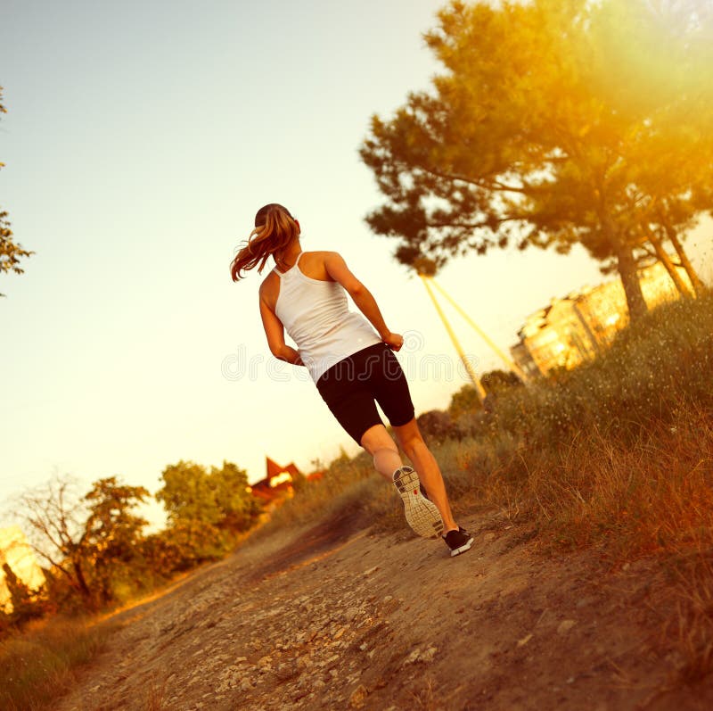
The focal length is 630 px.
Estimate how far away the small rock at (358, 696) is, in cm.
236.8
